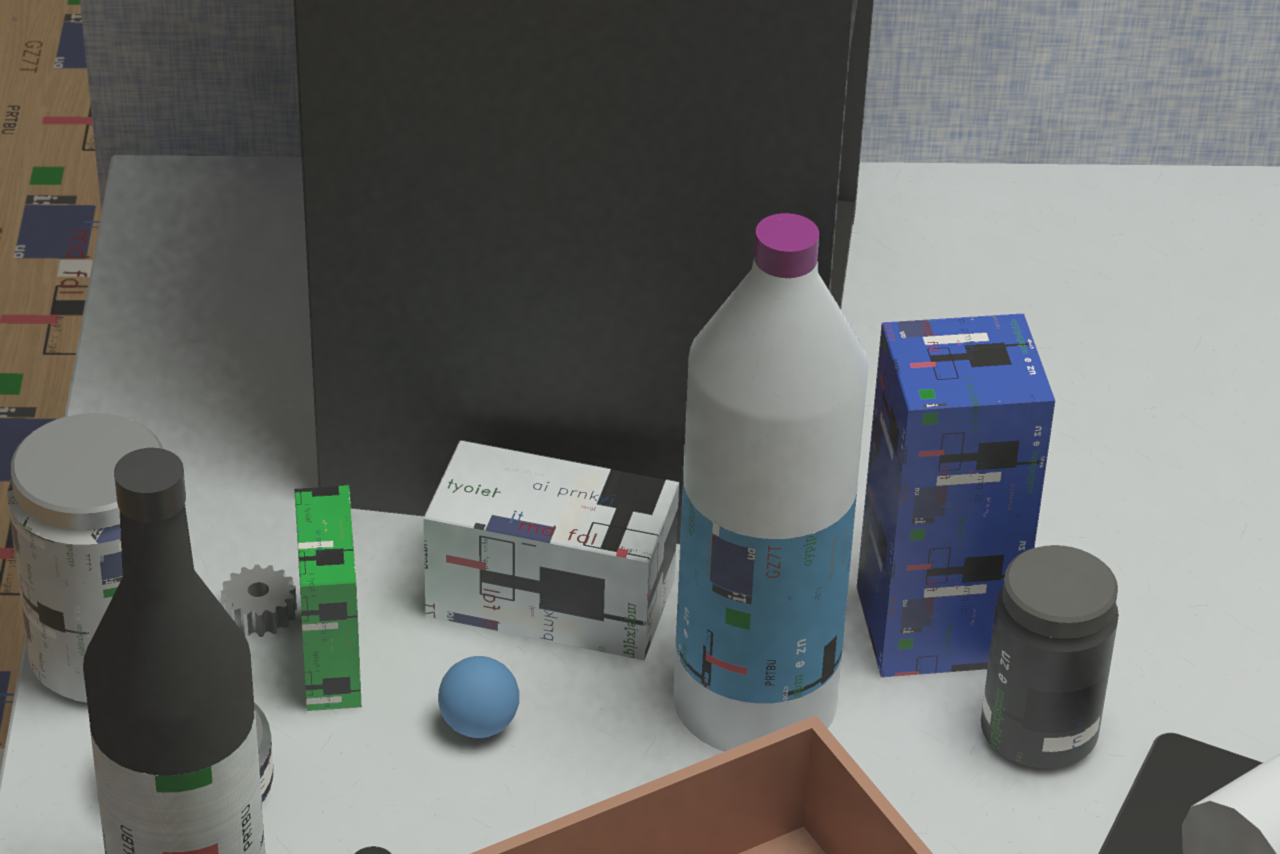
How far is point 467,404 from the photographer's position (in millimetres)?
1778

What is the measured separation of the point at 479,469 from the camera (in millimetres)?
1756

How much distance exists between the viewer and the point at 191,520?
1829 millimetres

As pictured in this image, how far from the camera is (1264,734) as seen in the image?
172.1 cm

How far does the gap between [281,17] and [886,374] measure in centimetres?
55.1

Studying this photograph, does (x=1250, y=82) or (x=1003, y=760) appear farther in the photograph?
(x=1250, y=82)

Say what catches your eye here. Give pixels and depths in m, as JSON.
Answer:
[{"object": "bottle", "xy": [768, 498], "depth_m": 1.582}, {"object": "jar", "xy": [1050, 657], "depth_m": 1.638}]

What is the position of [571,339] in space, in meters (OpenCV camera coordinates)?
(-0.037, -0.047, 1.739)

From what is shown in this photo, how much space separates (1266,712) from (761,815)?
296 millimetres

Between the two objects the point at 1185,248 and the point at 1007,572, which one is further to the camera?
the point at 1185,248

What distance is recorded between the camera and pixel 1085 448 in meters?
1.897

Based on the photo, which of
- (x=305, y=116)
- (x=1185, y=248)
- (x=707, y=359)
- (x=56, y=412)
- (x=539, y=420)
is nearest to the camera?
(x=707, y=359)

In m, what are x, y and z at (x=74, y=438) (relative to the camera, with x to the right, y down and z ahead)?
(-0.291, 0.006, 1.667)

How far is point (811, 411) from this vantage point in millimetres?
1550

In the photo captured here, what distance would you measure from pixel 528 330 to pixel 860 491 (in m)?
0.241

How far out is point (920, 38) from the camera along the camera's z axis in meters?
2.049

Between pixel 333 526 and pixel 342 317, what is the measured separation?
4.96 inches

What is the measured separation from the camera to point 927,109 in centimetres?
208.4
